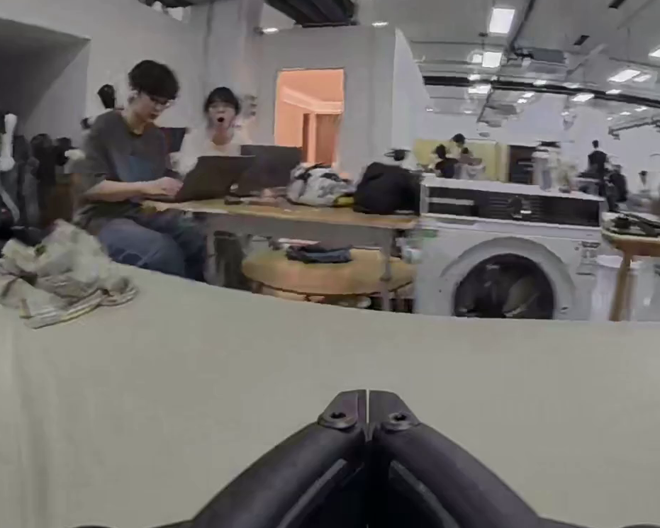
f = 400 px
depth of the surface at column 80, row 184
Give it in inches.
Approx. 57.6 inches
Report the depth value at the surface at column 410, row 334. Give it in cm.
Approx. 79.6 centimetres
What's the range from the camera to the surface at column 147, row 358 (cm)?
Approx. 61.7 centimetres
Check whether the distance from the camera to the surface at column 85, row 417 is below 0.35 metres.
No
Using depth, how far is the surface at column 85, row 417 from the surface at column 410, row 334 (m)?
Approx. 0.596 metres
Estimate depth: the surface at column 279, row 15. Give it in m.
Approx. 5.723 metres
